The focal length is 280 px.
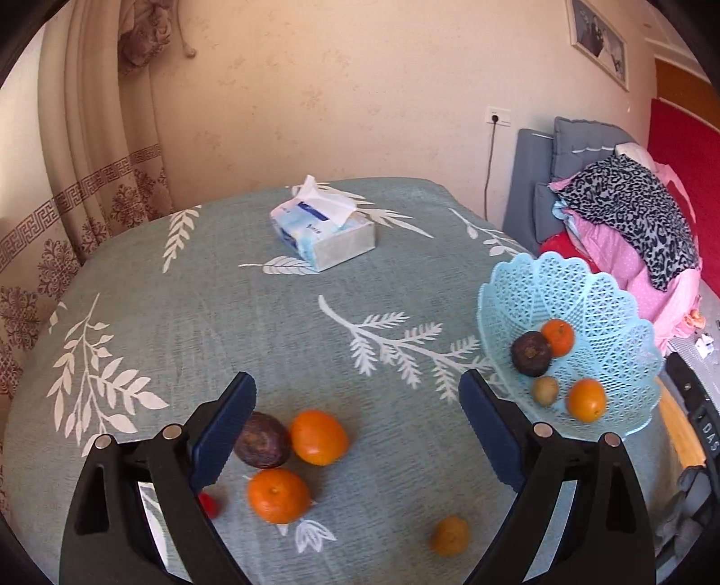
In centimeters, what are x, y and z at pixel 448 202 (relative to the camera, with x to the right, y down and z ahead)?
(17.3, -17.9, 48.4)

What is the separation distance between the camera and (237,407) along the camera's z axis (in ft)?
0.292

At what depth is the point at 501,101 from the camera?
1006 millimetres

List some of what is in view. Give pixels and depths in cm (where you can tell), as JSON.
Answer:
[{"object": "basket", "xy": [630, 324]}, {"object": "tissue box", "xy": [324, 236], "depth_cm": 31.2}]

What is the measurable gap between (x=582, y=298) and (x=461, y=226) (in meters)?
0.235

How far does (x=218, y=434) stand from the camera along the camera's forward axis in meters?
0.073

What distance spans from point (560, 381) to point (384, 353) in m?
0.178

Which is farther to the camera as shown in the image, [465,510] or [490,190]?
[490,190]

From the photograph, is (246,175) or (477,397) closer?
(477,397)

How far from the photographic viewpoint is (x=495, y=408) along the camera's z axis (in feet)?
0.255

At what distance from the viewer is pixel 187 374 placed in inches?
8.75

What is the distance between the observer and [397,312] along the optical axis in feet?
0.932

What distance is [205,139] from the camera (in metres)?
0.823

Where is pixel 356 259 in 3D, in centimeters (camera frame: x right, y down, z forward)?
(-0.1, -4.8, 35.2)

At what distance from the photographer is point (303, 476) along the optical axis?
0.539 ft

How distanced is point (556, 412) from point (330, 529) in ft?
0.676

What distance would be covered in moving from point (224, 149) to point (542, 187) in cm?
150.4
